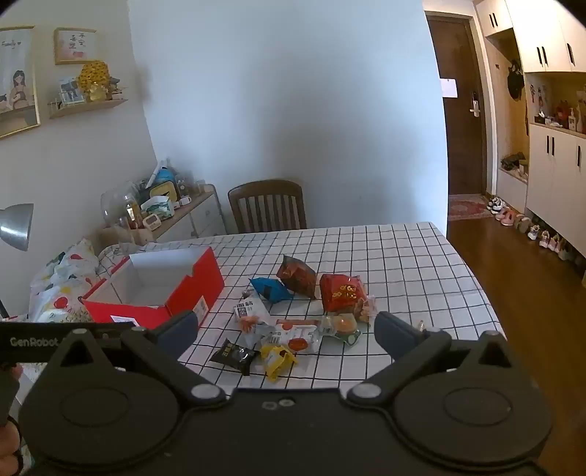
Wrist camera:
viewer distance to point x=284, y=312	0.503 m
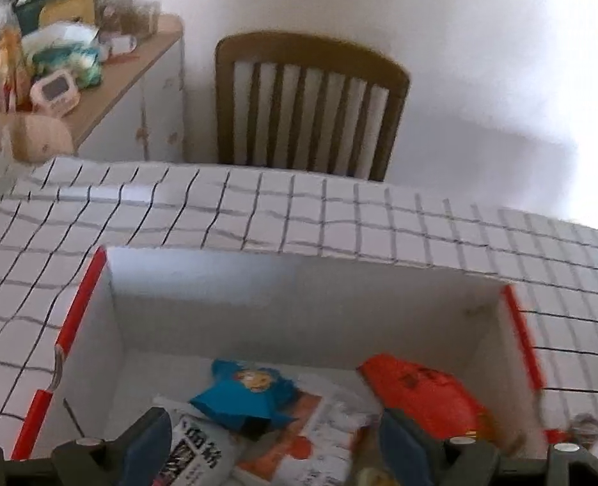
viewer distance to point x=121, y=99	0.705 m
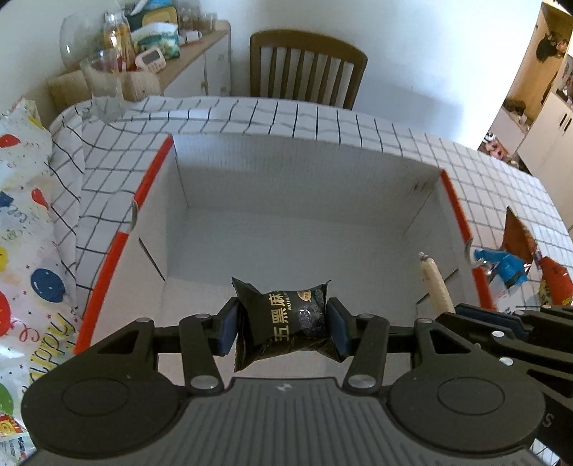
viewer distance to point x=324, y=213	0.291 m
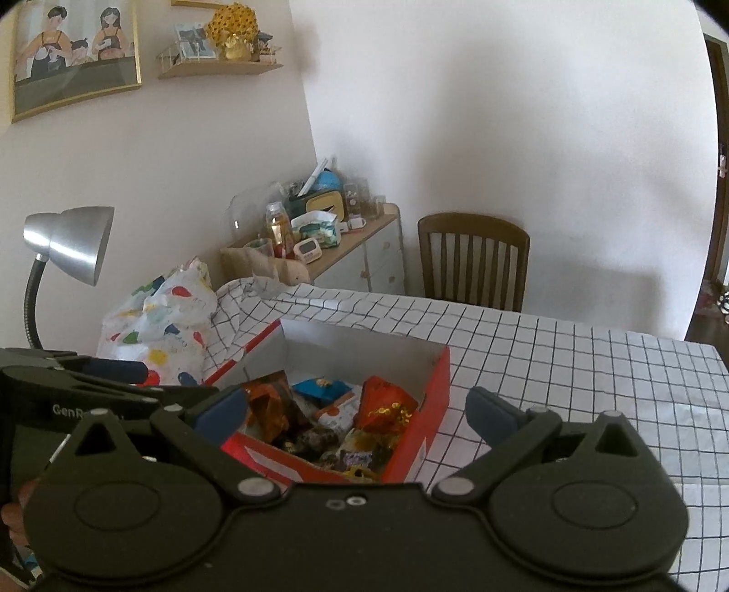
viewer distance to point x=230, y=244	1.009 m
